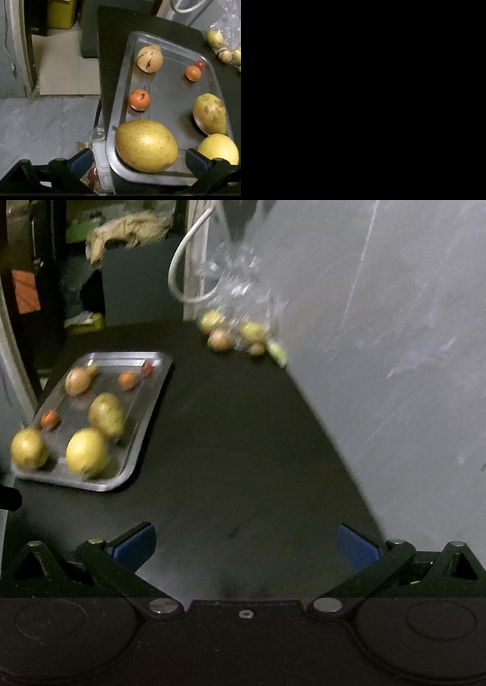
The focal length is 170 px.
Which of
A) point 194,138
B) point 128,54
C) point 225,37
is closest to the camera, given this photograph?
point 194,138

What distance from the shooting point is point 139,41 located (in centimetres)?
34.8

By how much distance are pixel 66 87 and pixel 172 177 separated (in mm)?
1097

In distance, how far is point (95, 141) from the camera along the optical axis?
2.237ft

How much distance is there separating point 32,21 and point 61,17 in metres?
0.299

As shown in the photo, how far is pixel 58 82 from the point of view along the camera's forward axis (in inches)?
45.84

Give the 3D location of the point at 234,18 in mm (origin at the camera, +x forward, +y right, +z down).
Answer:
(369, 336, -256)

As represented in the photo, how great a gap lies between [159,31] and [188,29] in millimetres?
152

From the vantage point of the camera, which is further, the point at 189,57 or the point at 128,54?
the point at 189,57

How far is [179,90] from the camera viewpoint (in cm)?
28.6

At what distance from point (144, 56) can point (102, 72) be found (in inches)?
2.95

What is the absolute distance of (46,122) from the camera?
97.0cm

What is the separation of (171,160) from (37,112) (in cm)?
103.2

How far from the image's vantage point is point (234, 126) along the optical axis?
0.890 feet

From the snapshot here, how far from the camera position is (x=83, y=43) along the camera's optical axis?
127.2 centimetres

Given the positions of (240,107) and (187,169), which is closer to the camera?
(187,169)

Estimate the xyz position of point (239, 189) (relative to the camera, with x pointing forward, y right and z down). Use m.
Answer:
(0.053, 0.054, 0.042)

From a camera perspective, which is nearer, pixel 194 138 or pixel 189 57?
pixel 194 138

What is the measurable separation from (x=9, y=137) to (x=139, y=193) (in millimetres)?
1003

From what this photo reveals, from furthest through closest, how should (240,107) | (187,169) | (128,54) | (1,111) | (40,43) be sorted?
1. (40,43)
2. (1,111)
3. (240,107)
4. (128,54)
5. (187,169)

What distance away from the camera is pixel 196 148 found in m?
0.218

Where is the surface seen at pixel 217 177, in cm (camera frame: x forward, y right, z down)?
(6.9, 5.1, 4.2)

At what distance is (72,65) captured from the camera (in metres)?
1.285
